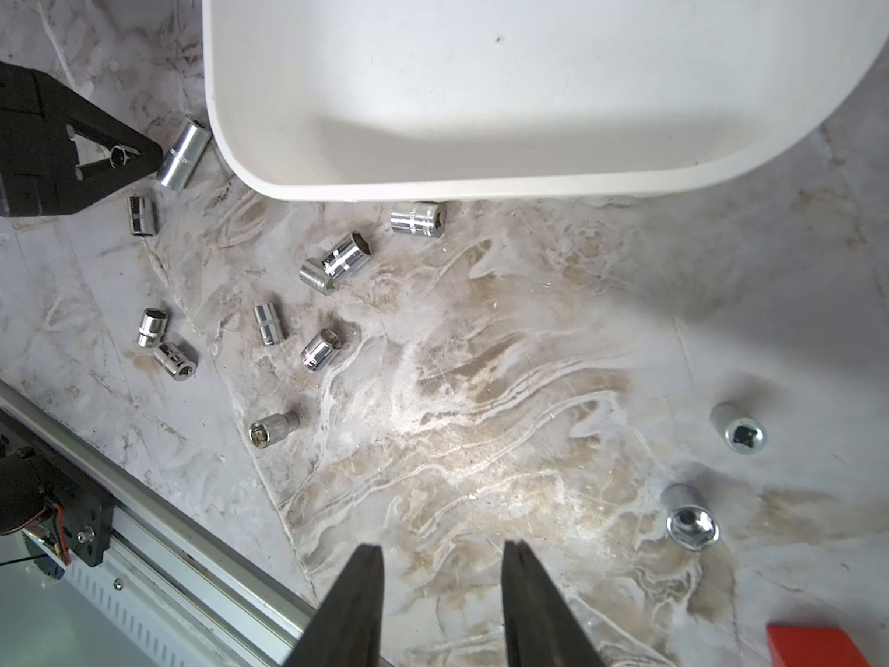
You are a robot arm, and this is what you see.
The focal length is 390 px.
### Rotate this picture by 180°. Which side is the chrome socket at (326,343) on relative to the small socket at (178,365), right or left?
Left.

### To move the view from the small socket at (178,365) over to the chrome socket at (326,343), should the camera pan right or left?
Right.

